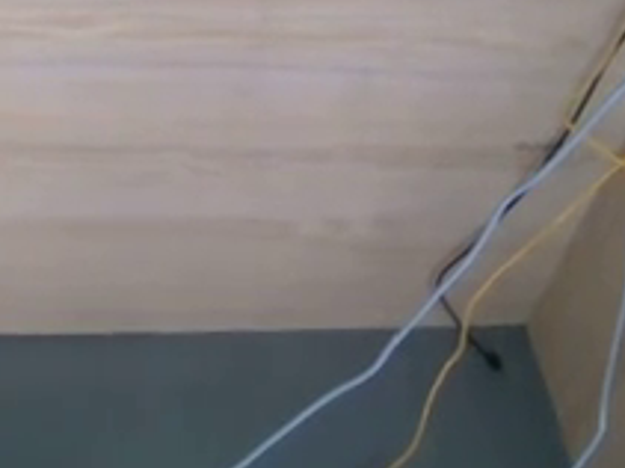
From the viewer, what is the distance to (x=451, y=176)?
109.3 centimetres

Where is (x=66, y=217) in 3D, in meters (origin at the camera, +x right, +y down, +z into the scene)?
(-0.261, -0.015, 1.037)

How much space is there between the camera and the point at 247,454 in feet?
3.78

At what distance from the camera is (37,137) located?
0.95 metres

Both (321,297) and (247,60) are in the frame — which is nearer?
(247,60)

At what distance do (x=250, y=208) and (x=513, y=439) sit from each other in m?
0.43

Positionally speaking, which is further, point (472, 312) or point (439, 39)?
point (472, 312)

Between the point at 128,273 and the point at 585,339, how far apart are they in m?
0.52

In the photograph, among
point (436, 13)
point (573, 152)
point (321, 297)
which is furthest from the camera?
point (321, 297)

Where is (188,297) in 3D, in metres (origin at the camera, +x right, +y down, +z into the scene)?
(-0.150, 0.078, 1.180)

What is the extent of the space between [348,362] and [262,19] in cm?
51.0

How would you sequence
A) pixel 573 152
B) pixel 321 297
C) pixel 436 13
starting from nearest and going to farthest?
pixel 436 13, pixel 573 152, pixel 321 297

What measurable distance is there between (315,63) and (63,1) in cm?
24.2

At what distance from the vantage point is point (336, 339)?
4.152 ft

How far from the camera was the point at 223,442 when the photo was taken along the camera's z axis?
1.16 meters

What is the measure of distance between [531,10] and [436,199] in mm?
255

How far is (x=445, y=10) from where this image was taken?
91.7 cm

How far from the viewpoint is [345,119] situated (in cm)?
100.1

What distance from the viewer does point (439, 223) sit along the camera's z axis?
115.0 centimetres

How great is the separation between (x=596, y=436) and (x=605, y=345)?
0.357 ft

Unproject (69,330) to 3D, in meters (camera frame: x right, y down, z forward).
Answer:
(-0.294, 0.118, 1.190)

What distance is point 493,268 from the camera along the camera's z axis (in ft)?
4.02

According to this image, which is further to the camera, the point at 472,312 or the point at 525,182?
the point at 472,312
